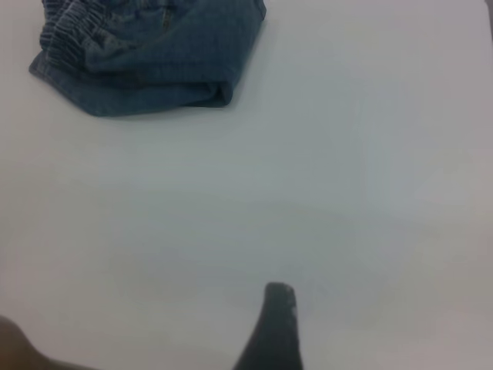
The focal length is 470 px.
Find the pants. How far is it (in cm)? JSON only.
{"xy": [150, 54], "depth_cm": 53.3}
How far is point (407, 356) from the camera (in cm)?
38.5
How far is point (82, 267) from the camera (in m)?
0.43
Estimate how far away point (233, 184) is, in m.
0.48
